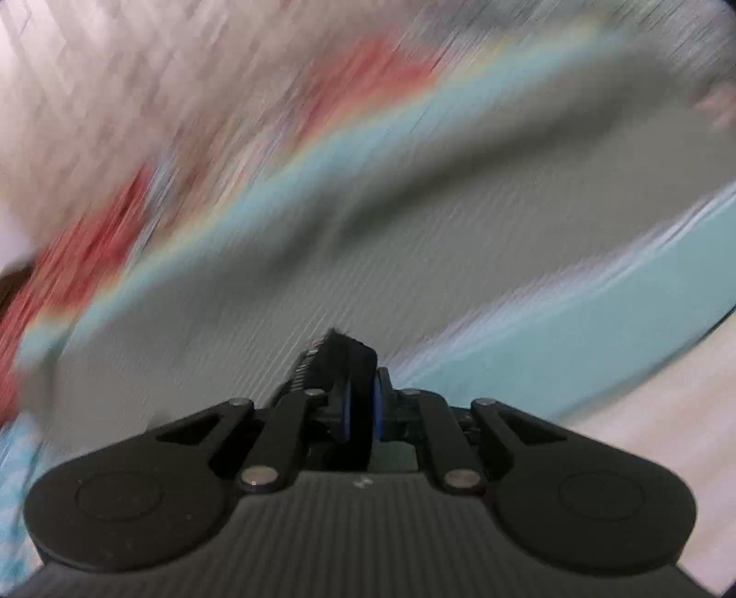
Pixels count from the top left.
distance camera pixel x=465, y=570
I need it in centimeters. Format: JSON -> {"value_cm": 3.4}
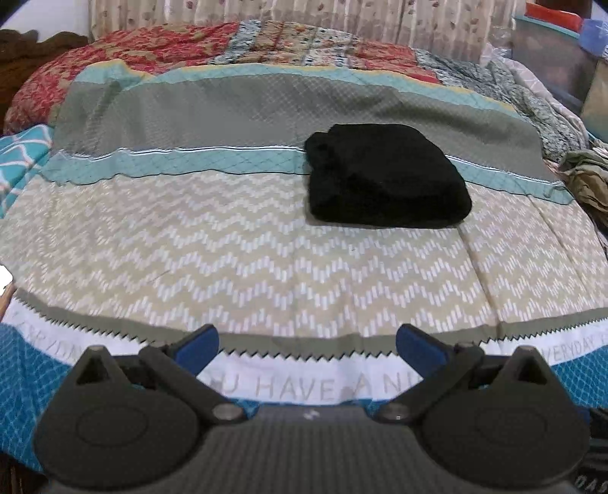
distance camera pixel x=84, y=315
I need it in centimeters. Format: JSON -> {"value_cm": 22.1}
